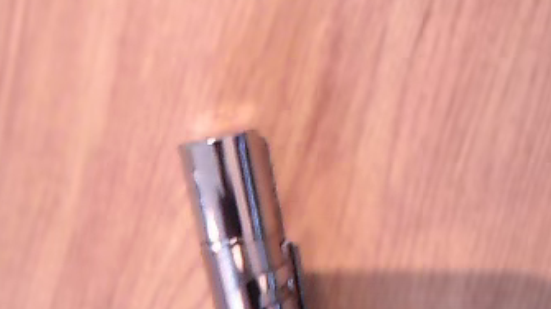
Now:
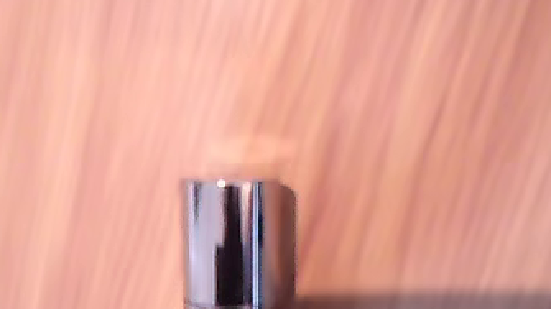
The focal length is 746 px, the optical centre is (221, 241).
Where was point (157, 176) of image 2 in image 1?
[183, 76]
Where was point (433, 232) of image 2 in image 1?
[420, 120]
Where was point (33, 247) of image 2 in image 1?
[73, 141]
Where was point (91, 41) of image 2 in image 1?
out of view
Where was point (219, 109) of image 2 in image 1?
[238, 16]
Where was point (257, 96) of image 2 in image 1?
[271, 4]
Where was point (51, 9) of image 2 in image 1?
out of view
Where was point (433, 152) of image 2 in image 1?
[421, 51]
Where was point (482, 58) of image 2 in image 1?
out of view
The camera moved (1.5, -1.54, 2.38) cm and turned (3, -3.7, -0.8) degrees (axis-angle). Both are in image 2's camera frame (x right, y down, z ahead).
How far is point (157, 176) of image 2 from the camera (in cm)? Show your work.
In image 1: (183, 76)
Lens distortion: small
Without the rotation = (183, 76) rotated by (-3, 3.7, 0.8) degrees = (233, 117)
Shift in x = 233 − 157 = 76 px
Pixels from centre = 233 − 221 = 12 px
Depth = (focal length × move right − pixels from centre × move ahead) / shift = (746 × 1.5 − 12 × 2.38) / 76 = (1119 − 28.56) / 76 = 1090.44 / 76 = 14.3 cm
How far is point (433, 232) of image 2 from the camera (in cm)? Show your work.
In image 1: (420, 120)
Lens distortion: small
Without the rotation = (420, 120) rotated by (-3, 3.7, 0.8) degrees = (472, 161)
Shift in y = 161 − 232 = -71 px
Pixels from centre = 161 − 241 = -80 px
Depth = (focal length × move down − pixels from centre × move ahead) / shift = (746 × (-1.54) − (-80) × 2.38) / (-71) = (-1148.84 − (-190.4)) / (-71) = -958.44 / (-71) = 13.5 cm
